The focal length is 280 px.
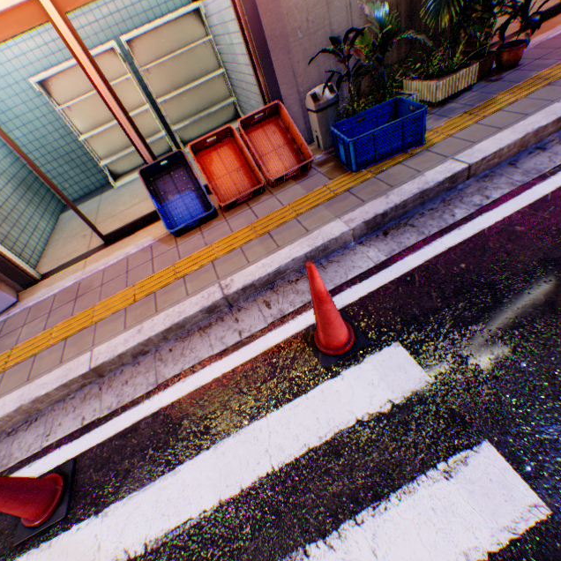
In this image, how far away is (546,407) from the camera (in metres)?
1.56

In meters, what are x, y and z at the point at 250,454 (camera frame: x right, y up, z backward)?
(-0.20, -1.15, -1.87)

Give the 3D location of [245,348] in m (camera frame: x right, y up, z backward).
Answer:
(-0.30, -0.59, -2.45)

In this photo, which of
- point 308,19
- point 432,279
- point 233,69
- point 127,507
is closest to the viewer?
point 127,507

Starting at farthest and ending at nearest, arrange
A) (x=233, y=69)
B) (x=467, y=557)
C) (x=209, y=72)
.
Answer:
(x=209, y=72), (x=233, y=69), (x=467, y=557)

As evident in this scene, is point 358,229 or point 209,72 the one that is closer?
point 358,229

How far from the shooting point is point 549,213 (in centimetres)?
241

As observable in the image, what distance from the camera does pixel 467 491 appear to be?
4.72 ft

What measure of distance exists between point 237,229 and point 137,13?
15.9ft

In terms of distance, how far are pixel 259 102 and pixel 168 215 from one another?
2.67 m

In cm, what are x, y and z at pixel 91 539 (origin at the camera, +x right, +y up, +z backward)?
(-122, -167, -183)

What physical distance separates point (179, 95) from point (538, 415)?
7078 mm

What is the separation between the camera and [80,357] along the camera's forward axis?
2.71 meters

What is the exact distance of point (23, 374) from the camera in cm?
281

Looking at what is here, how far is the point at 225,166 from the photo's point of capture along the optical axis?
12.5ft

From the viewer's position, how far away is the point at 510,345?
1825 mm

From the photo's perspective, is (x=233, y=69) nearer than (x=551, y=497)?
No

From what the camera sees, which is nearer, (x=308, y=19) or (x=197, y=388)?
(x=197, y=388)

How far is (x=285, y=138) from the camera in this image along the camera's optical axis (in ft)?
12.6

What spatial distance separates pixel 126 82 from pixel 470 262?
6.49m

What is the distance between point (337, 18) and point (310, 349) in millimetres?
4065

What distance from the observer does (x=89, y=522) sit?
6.22 feet

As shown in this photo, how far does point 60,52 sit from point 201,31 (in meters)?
2.49
